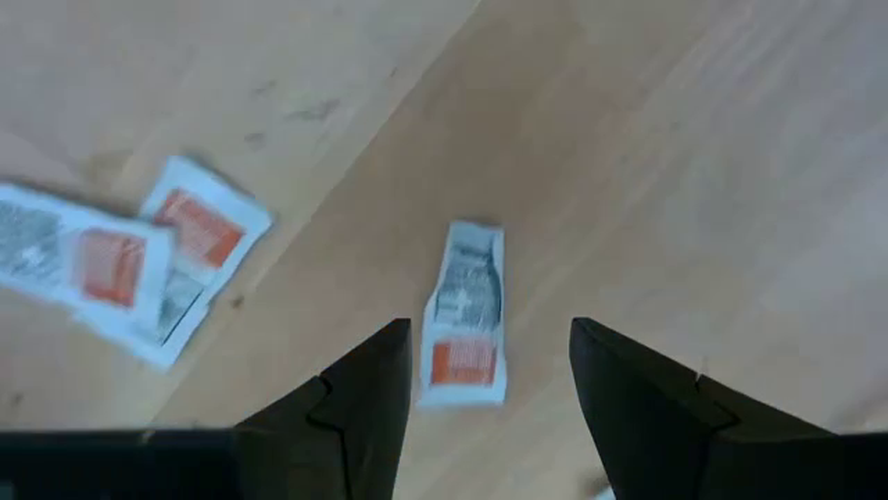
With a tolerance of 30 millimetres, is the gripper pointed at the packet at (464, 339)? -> yes
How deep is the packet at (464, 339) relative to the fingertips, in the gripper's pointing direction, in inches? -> 1.0
